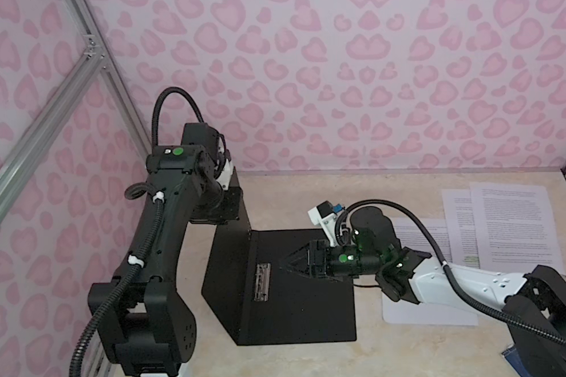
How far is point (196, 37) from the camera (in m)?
0.949
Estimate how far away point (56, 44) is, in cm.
82.8
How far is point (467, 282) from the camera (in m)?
0.595
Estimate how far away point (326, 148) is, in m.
1.200
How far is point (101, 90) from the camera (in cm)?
97.9
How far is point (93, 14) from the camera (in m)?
0.898
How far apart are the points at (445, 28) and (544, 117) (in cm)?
39.1
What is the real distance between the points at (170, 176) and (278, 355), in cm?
47.2
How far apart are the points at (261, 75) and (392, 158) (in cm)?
42.9
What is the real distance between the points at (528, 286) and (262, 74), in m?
0.771
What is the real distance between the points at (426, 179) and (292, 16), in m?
0.560
